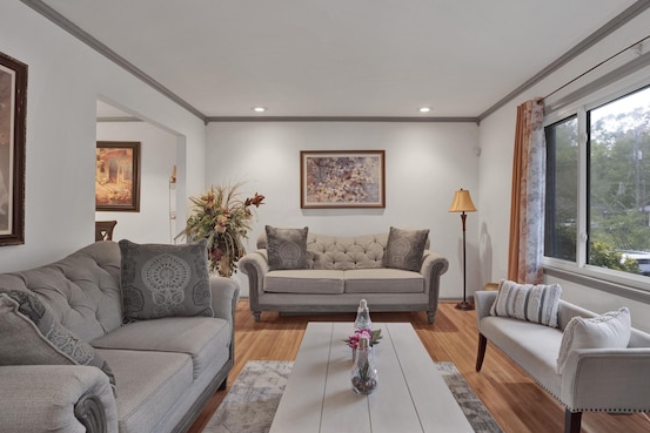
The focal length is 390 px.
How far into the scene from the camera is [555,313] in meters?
2.58

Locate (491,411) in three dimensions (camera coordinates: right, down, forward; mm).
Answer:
(1009, 1177, 2316)

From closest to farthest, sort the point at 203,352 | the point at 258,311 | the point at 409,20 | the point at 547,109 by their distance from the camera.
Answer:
the point at 203,352
the point at 409,20
the point at 547,109
the point at 258,311

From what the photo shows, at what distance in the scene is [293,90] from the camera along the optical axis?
432cm

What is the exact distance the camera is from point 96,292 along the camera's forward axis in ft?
7.72

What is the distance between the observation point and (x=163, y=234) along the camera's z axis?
227 inches

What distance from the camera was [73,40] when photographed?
116 inches

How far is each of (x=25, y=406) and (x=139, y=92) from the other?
10.9 ft

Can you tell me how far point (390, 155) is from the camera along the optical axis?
5.40 metres

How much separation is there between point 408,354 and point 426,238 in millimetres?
2655

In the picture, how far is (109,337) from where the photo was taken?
2.18 meters

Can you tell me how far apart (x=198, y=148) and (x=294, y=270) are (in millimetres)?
2127

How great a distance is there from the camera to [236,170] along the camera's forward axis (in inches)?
217

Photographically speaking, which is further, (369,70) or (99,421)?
(369,70)

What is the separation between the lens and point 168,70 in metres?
3.79

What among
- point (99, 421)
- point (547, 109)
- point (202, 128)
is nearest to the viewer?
point (99, 421)

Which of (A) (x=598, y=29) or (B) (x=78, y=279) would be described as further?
(A) (x=598, y=29)

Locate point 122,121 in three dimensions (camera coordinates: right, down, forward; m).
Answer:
(-2.86, -1.35, 5.78)

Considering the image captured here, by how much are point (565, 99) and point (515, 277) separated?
5.48 feet

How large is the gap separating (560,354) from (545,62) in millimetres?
2676

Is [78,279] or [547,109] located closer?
[78,279]

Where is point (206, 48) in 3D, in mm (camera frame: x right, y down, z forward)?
(-956, -1361, 3267)

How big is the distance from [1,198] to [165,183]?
3501 millimetres
